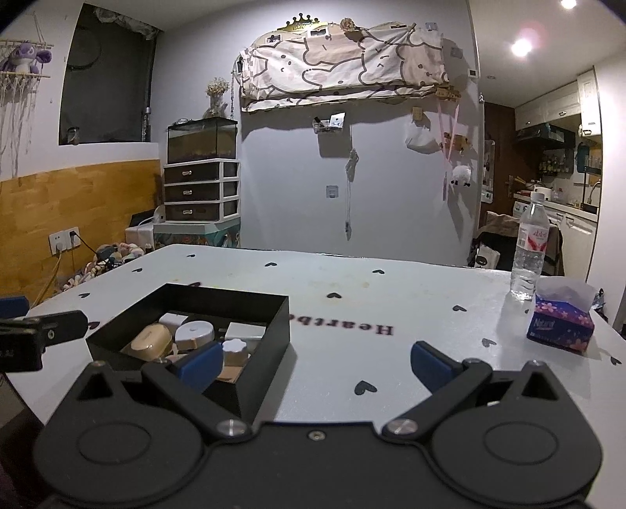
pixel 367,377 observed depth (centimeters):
32.6
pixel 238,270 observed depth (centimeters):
67.6
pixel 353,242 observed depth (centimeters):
135.8
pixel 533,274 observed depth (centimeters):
49.4
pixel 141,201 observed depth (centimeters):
136.1
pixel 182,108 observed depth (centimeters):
131.6
